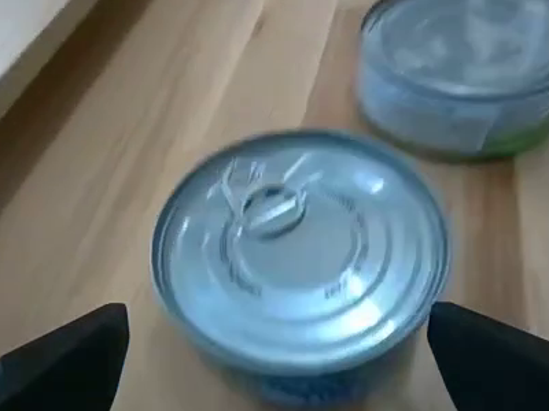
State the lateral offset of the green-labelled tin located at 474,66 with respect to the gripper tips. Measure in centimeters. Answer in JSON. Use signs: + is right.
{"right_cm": 7.6}
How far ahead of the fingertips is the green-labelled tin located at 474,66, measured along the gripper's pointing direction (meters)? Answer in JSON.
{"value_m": 0.082}
